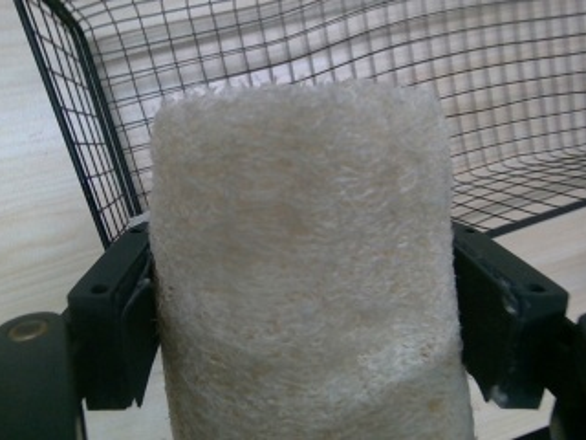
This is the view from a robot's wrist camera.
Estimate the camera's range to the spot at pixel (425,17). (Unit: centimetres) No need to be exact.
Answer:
Approximately 25 centimetres.
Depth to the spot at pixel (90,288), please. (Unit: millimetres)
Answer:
About 66 millimetres.
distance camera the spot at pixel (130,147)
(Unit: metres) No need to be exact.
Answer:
Estimated at 0.22 metres.
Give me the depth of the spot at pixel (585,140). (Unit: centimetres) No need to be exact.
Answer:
That's 30 centimetres.
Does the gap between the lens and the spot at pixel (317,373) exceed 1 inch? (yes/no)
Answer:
Yes.
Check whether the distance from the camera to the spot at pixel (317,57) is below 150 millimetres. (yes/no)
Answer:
No.
